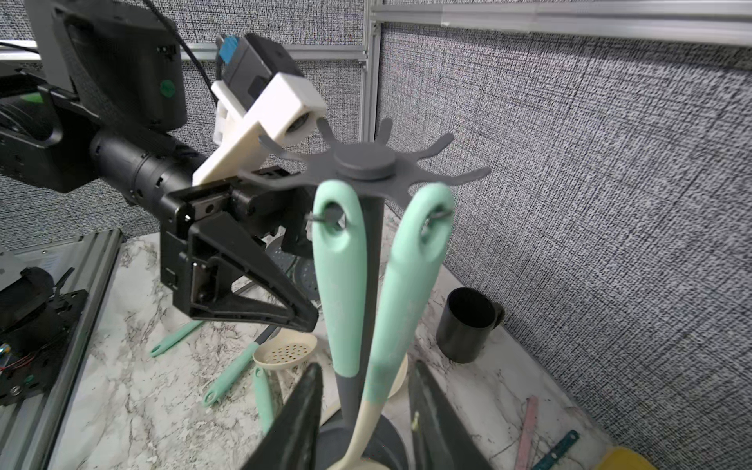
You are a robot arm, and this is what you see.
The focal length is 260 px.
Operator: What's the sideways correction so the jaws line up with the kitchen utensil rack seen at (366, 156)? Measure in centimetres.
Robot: left by 0.1cm
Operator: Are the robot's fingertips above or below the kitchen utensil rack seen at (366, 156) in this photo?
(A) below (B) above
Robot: A
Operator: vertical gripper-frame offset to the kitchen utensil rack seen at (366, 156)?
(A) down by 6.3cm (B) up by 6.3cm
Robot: B
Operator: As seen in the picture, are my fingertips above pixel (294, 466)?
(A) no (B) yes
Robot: B
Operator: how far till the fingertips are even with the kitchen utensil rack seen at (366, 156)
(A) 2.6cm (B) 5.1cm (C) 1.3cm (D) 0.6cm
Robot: B
